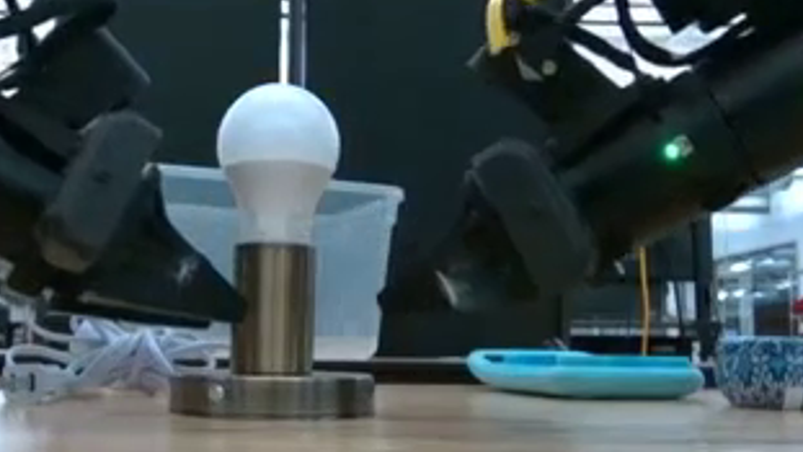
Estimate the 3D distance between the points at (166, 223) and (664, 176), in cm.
19.7
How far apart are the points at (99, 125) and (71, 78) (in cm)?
7.5
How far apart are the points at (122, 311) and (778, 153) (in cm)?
28.4
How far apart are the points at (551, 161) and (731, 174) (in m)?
0.082
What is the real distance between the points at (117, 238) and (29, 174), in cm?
7.6
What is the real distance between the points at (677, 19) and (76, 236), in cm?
25.2
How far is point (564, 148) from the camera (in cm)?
33.8
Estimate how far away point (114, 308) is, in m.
0.401
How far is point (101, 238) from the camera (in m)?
0.283
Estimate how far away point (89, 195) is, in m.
0.283
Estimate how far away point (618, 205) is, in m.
0.332
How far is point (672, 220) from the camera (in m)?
0.336
